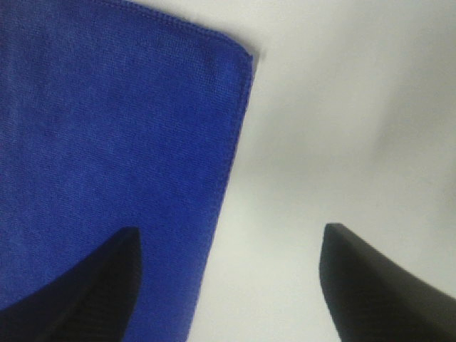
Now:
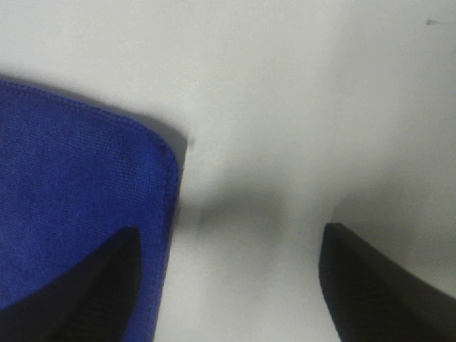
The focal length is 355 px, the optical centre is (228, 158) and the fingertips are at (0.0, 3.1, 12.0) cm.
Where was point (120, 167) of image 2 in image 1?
[203, 73]
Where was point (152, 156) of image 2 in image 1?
[230, 65]
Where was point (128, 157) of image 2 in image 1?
[210, 66]
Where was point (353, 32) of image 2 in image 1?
out of view
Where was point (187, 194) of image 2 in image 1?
[256, 99]
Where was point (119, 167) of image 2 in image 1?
[203, 73]
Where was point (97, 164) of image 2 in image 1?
[183, 71]
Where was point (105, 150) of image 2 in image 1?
[191, 59]
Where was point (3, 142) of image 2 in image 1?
[95, 50]
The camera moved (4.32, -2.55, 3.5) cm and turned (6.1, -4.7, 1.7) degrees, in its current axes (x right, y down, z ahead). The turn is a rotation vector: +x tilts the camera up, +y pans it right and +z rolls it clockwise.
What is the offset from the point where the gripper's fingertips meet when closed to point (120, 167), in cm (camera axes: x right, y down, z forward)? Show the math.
Match in image 1: (203, 73)
Lens distortion: small
Without the rotation = (203, 73) rotated by (-6.1, 4.7, -1.7) degrees = (230, 113)
Parallax in x = 230 - 120 = 110 px
Pixels from centre = 230 - 228 = 2 px
Depth = (focal length * move right - pixels from centre * move ahead) / parallax = (355 * 4.32 - 2 * 3.5) / 110 = (1533.6 - 7) / 110 = 1526.6 / 110 = 13.9 cm
Right of the camera = (x - centre x) * depth / focal length = (120 - 228) * 13.9 / 355 = -4.2 cm
Down from the camera = (y - centre y) * depth / focal length = (167 - 158) * 13.9 / 355 = 0.4 cm
From the fingertips = (right, down, depth) - fingertips = (-4.2, 0.4, 13.9) - (0.0, 3.1, 12.0) = (-4.2, -2.7, 1.9) cm
Would the fingertips close on that exact spot? no
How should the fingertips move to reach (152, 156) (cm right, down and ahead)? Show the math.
Match in image 1: (230, 65)
Lens distortion: small
Without the rotation = (230, 65) rotated by (-6.1, 4.7, -1.7) degrees = (257, 104)
Parallax in x = 257 - 152 = 105 px
Pixels from centre = 257 - 228 = 29 px
Depth = (focal length * move right - pixels from centre * move ahead) / parallax = (355 * 4.32 - 29 * 3.5) / 105 = (1533.6 - 101.5) / 105 = 1432.1 / 105 = 13.6 cm
Right of the camera = (x - centre x) * depth / focal length = (152 - 228) * 13.6 / 355 = -2.9 cm
Down from the camera = (y - centre y) * depth / focal length = (156 - 158) * 13.6 / 355 = -0.1 cm
From the fingertips = (right, down, depth) - fingertips = (-2.9, -0.1, 13.6) - (0.0, 3.1, 12.0) = (-2.9, -3.2, 1.6) cm
Would the fingertips close on that exact spot? no
